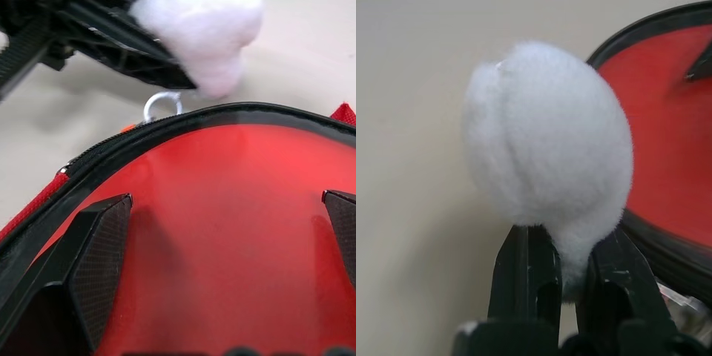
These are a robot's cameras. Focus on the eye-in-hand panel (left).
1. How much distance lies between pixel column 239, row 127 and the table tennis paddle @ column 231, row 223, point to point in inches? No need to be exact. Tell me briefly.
I'd say 2 inches.
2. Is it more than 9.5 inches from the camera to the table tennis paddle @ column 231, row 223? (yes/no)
no
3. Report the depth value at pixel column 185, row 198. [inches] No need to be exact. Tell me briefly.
The camera is 4 inches from pixel column 185, row 198.
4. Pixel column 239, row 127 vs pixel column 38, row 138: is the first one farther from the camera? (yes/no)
no
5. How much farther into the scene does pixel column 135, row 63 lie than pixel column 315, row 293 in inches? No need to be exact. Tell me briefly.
Around 2 inches deeper.
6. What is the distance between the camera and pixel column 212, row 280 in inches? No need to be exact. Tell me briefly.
Its depth is about 4 inches.
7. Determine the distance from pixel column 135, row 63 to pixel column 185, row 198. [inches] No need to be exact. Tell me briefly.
That's roughly 3 inches.
